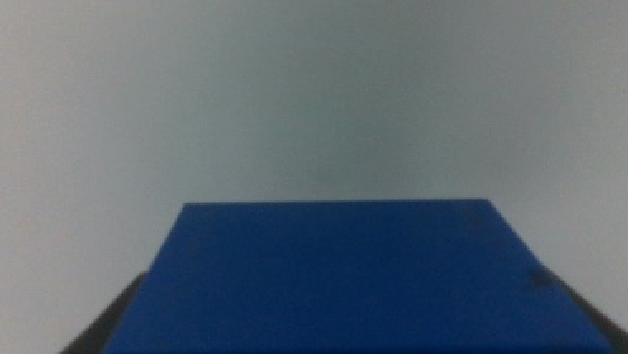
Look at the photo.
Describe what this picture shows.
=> A flat, dark blue shape with slanting sides fills the bottom of the view, with blurry dark edges beside it and a plain greyish-white surface behind.
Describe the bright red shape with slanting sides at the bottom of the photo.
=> The shape with slanting sides at the bottom is dark blue, not bright red.
Would you say the point at (577,318) or the point at (410,207) is farther from the camera?
=> point at (410,207)
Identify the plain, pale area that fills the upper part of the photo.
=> It looks like a smooth, blank greyish-white surface, though what it belongs to isn't clear.
Tell me how far into the scene the point at (612,22) sits, measured from the camera. Use centimeters.
=> 16.8
I want to know how far the spot at (356,321) is from the camera. Use centimeters.
=> 9.1
How far does the point at (303,285) lie from the point of view of this shot? Use centimeters.
=> 10.1
